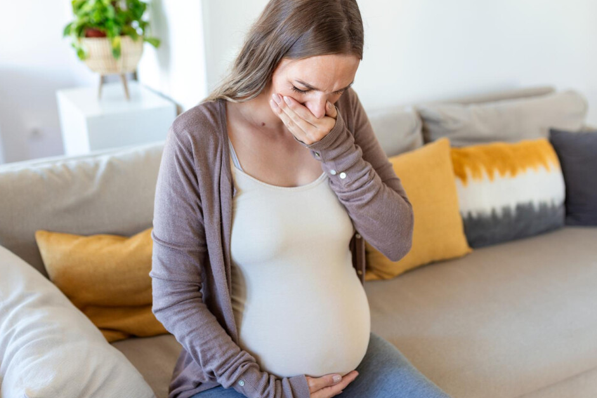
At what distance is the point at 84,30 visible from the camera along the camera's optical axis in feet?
7.19

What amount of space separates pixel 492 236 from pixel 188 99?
1076mm

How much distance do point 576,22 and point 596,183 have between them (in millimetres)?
857

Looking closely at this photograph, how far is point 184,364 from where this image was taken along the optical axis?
49.4 inches

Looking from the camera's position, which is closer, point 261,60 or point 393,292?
point 261,60

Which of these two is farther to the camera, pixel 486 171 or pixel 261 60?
pixel 486 171

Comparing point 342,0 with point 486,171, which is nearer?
point 342,0

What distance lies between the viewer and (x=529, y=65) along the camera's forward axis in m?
2.60

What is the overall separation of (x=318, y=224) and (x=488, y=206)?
1.04 m

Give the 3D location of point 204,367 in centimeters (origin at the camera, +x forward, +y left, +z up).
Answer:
(113, 16, -29)

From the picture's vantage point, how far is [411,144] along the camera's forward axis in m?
2.04

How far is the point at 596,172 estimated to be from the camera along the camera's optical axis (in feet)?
7.04

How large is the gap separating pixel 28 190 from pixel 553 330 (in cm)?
131

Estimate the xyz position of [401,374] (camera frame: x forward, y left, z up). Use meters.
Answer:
(1.21, -0.19, -0.33)

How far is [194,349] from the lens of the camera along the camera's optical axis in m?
1.12

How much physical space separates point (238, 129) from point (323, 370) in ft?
1.51

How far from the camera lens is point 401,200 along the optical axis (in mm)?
1237

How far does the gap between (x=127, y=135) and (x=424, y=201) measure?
3.27 feet

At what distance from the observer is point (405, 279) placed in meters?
1.86

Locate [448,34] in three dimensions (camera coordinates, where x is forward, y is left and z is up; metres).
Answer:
(2.38, -0.55, 0.60)

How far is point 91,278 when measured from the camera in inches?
57.8

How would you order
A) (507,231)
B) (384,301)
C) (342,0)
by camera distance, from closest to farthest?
(342,0) < (384,301) < (507,231)

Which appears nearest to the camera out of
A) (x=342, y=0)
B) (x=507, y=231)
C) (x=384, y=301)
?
(x=342, y=0)
